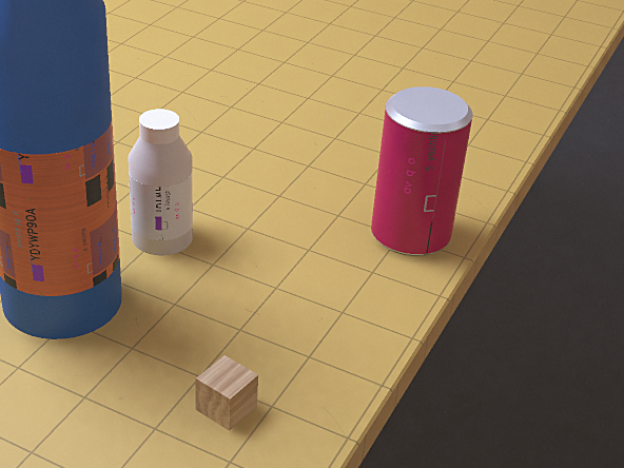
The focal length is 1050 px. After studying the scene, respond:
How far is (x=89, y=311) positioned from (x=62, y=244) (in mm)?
66

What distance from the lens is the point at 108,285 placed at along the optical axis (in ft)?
2.431

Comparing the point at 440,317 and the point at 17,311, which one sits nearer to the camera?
the point at 17,311

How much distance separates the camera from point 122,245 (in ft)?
2.736

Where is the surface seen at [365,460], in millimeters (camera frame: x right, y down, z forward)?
(74, 315, 1466)

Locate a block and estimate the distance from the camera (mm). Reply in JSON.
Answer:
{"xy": [227, 392], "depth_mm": 669}

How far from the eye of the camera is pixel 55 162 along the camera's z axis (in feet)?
2.150

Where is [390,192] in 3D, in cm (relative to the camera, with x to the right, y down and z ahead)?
(6.1, -3.2, 81.8)

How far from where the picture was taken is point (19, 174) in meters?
0.658

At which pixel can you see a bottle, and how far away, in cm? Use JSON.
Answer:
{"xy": [160, 186], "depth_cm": 78.7}

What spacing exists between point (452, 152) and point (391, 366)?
16.9cm

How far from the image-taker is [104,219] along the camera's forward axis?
0.709m

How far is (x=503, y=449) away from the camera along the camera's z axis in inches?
59.08

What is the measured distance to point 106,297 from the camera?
746 mm

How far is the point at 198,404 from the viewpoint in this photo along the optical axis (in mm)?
689

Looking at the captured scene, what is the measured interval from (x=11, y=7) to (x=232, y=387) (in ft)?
0.887

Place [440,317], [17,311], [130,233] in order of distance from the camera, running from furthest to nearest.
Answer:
1. [130,233]
2. [440,317]
3. [17,311]

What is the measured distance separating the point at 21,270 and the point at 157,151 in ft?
0.458

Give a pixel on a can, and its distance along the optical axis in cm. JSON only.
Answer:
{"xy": [420, 170], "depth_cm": 79.4}
